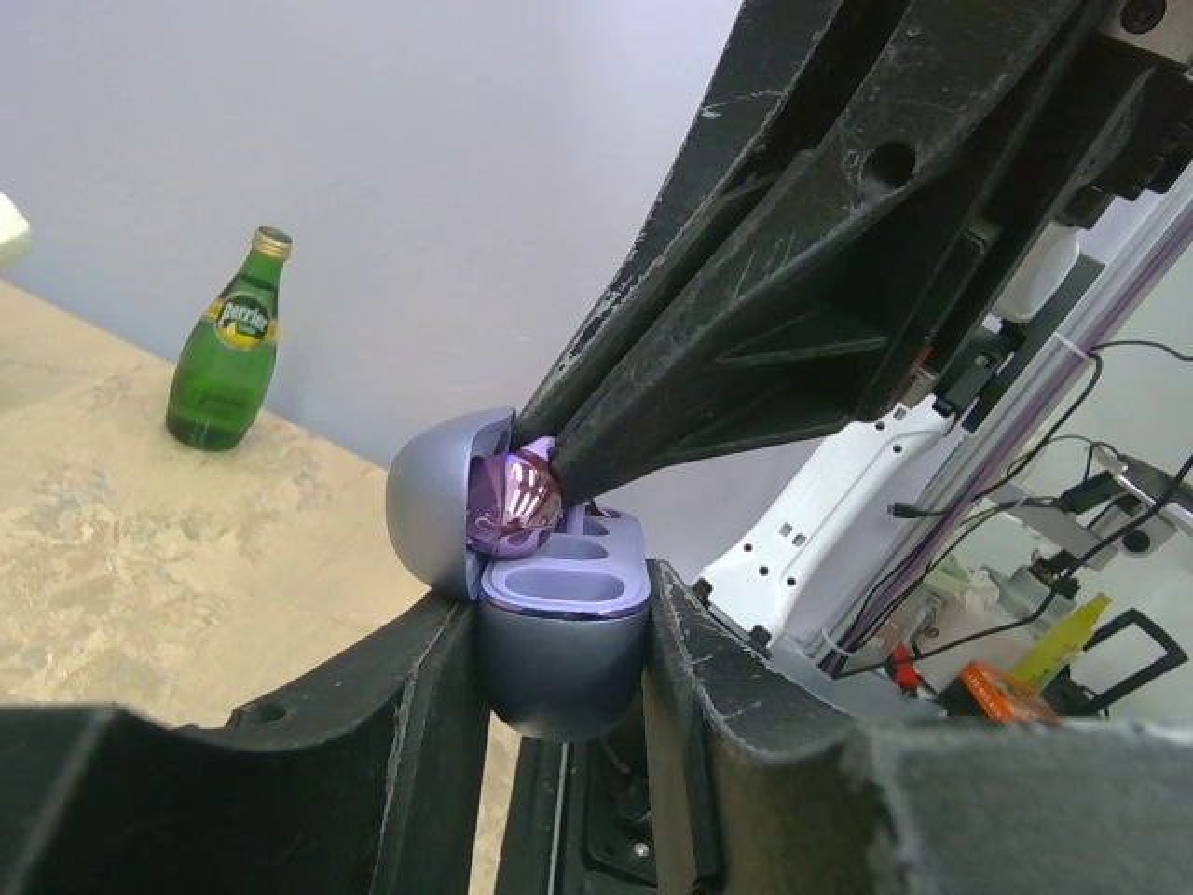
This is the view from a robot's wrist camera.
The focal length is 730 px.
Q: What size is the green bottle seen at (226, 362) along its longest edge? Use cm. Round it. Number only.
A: 19
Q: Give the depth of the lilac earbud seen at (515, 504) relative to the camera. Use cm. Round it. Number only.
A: 12
